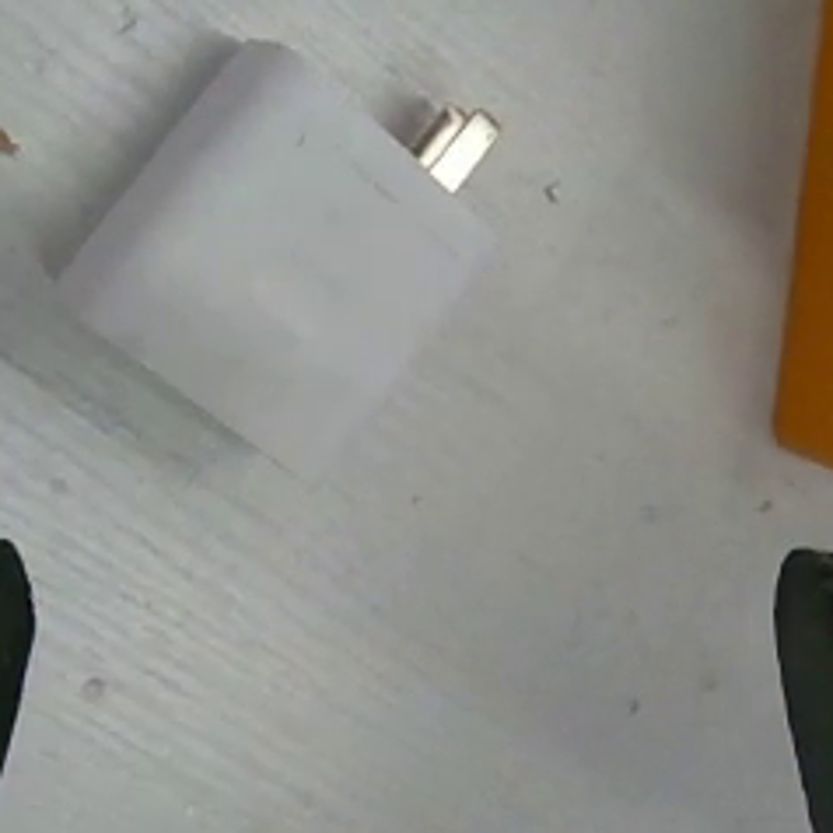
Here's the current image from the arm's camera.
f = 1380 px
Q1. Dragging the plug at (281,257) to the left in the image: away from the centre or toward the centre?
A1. Away from the centre

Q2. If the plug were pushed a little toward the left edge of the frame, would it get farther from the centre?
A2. Yes

